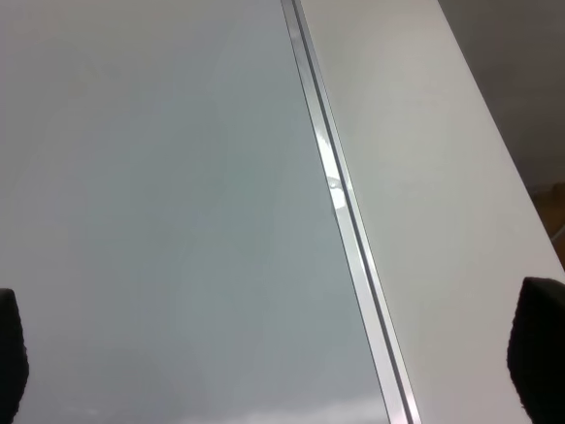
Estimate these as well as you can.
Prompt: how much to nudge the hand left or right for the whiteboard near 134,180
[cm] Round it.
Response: 9 cm to the left

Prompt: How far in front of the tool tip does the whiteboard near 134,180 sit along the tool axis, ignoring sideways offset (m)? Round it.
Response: Roughly 0.32 m

